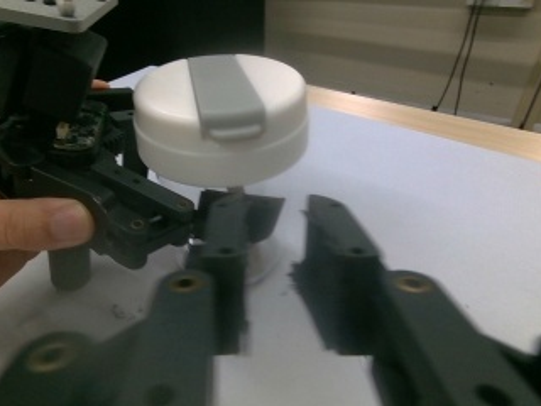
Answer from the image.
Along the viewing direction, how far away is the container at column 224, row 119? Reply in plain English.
It's about 134 millimetres away.

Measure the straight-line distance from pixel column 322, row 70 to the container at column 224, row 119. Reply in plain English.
Estimated: 1551 millimetres.

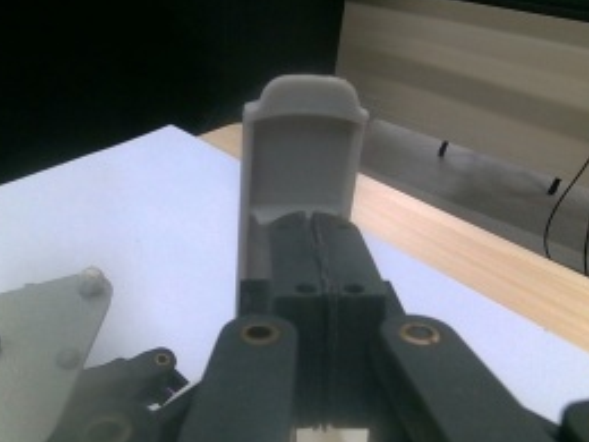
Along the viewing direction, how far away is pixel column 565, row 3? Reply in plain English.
It's about 864 millimetres away.

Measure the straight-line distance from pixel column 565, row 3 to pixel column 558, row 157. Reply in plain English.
Estimated: 567 millimetres.

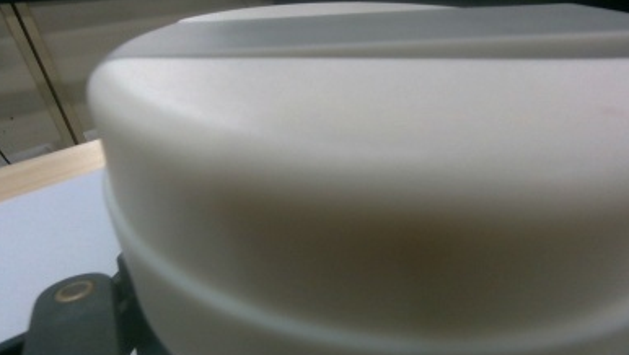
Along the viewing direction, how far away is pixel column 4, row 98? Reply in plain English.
It's about 1098 millimetres away.

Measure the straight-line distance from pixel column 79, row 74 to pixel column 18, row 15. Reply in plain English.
Estimated: 212 millimetres.

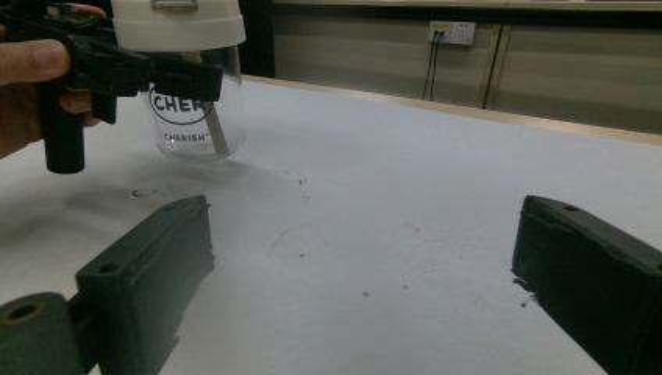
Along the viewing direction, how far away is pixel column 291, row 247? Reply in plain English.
It's about 211 millimetres away.

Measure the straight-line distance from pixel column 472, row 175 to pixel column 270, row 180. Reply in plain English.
Estimated: 170 millimetres.

